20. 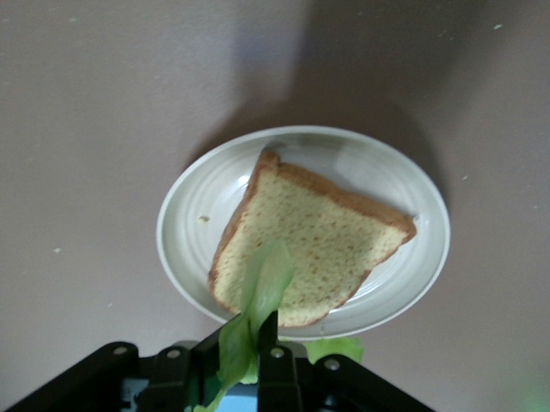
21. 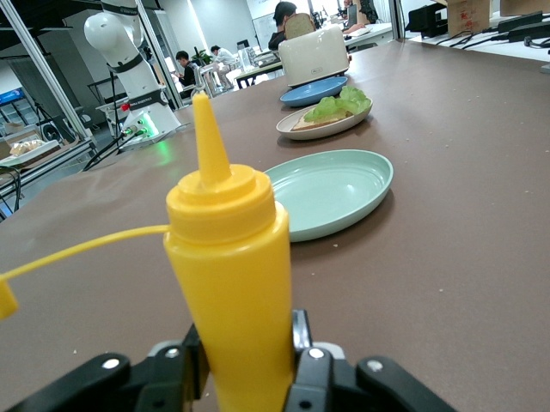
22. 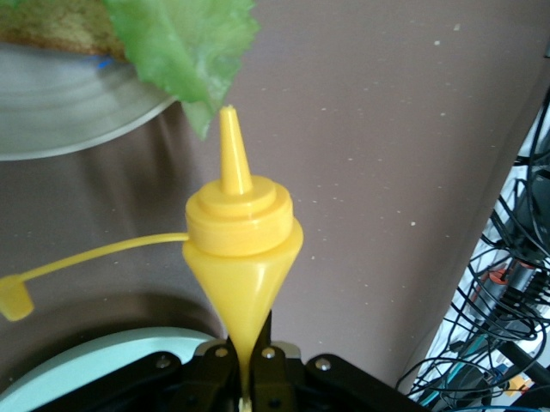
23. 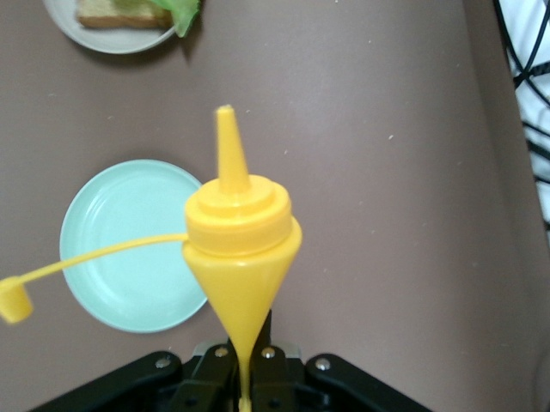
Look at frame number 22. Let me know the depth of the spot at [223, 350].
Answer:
118 millimeters
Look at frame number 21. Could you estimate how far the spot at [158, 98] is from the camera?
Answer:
1148 millimeters
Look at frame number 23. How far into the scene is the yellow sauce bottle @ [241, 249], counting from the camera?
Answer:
109 millimeters
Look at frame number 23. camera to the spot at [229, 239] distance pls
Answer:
108 millimeters
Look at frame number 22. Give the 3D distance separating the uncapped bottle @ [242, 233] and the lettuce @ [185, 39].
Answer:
87 millimeters
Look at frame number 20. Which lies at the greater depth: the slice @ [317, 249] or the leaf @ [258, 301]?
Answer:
the slice
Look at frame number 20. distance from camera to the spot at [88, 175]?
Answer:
234 millimeters
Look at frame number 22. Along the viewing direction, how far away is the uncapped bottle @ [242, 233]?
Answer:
115 millimeters
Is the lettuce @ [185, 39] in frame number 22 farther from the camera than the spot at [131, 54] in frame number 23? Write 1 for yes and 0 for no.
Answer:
0
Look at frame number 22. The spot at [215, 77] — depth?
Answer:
150 millimeters
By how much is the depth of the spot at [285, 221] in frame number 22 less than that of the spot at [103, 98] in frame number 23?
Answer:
296 millimeters
